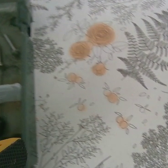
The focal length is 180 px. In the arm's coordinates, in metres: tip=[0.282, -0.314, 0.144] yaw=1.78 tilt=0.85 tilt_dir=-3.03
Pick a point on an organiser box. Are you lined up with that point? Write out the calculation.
Organiser box: pixel (26, 61)
Where the gripper would land if lowered straight down: (100, 152)
Error right in the image ≈ -0.084 m
Error up in the image ≈ 0.095 m
Image right, in the arm's axes = (cos(yaw), sin(yaw)) = (cos(1.78), sin(1.78)) = (-0.208, 0.978)
Image up, in the arm's axes = (-sin(yaw), cos(yaw)) = (-0.978, -0.208)
Move = error right × image right + error up × image up = -0.084 × (-0.208, 0.978) + 0.095 × (-0.978, -0.208) = (-0.075, -0.102) m
Target = tip + move = (0.282, -0.314) + (-0.075, -0.102) = (0.207, -0.416) m
Length of the move = √((-0.075)² + (-0.102)²) = 0.127 m
Lined up (within 0.02 m)? 0.127 ≥ 0.02, so no
